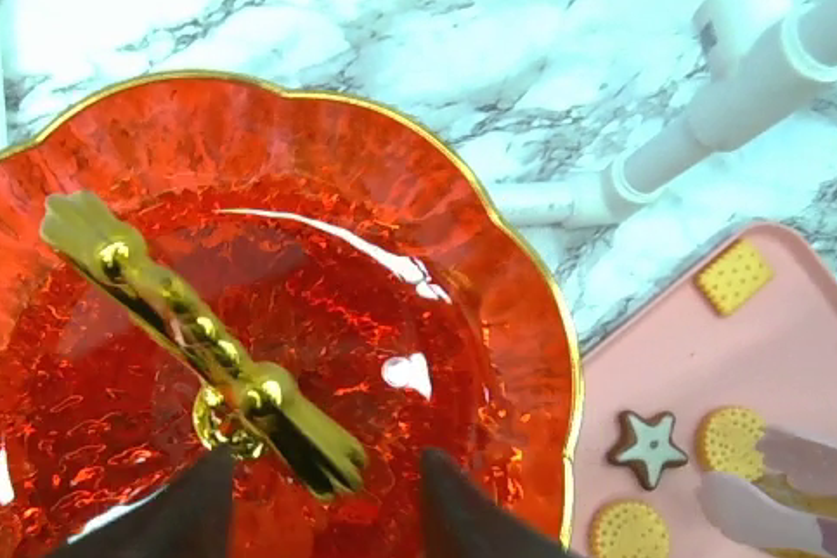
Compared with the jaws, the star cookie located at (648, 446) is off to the right.
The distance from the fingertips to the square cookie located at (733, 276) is thirty-eight centimetres.
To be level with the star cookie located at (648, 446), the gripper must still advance fifteen centimetres.
